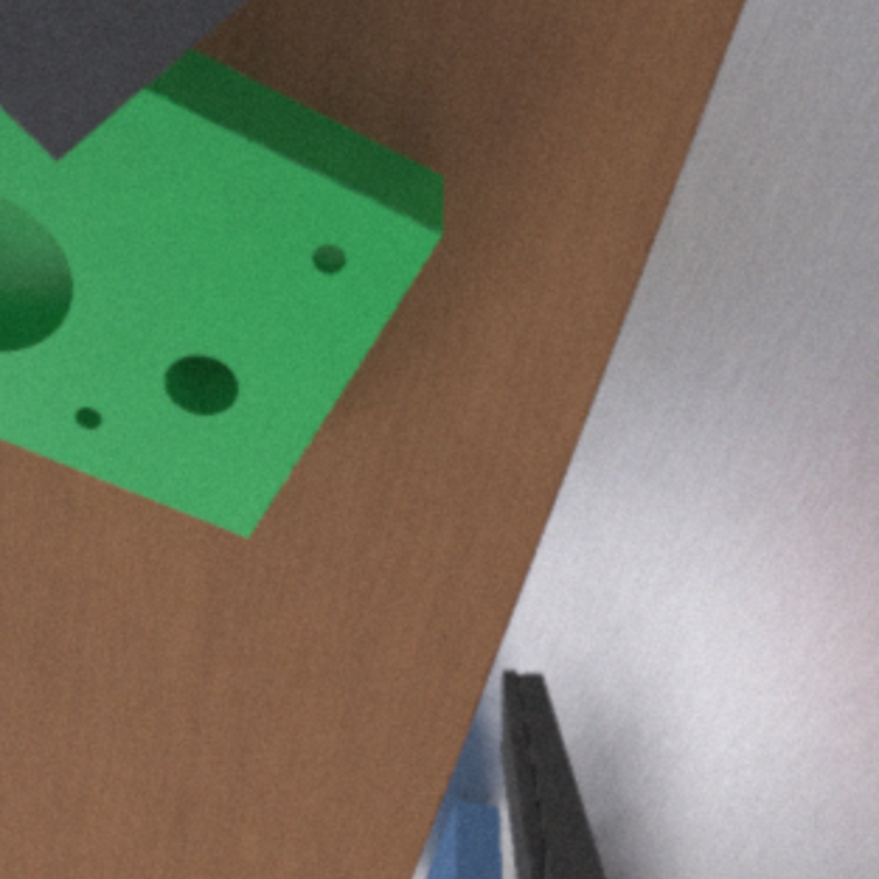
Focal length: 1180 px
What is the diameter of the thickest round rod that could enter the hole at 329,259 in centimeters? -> 0.7
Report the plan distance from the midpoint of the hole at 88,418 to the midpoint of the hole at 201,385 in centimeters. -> 2.9
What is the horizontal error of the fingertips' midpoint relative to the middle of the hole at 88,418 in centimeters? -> 6.0
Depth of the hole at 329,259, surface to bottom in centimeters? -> 0.4
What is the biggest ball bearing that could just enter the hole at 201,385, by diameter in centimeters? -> 1.7
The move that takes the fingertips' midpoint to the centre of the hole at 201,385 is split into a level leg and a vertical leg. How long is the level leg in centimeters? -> 3.2
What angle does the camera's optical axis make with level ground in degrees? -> 51
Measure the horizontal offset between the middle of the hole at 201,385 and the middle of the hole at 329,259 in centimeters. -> 4.5
